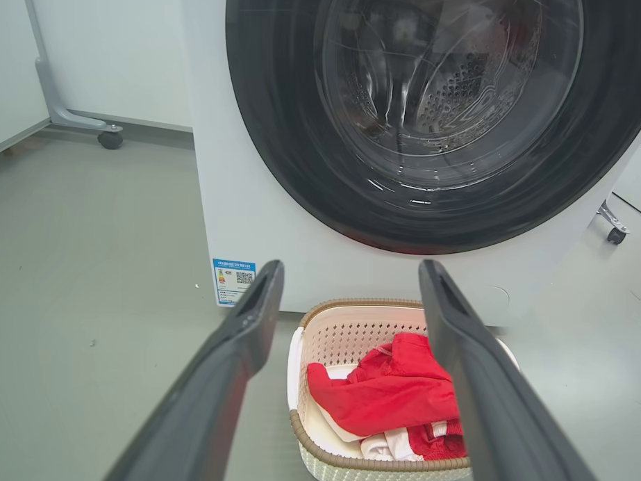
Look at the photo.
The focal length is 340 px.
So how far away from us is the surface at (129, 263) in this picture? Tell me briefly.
75.3 cm from the camera.

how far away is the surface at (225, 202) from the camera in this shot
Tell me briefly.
Roughly 51.3 cm from the viewpoint.

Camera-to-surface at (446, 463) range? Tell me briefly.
Roughly 34.1 cm from the viewpoint.

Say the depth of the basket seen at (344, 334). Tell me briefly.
The camera is 54.2 cm from the basket seen at (344, 334).

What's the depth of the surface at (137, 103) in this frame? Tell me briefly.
117.4 cm or so.

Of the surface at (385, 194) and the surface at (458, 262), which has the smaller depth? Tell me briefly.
It looks like the surface at (385, 194) is nearer.

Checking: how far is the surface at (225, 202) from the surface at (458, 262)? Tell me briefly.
My estimate is 38.2 cm.

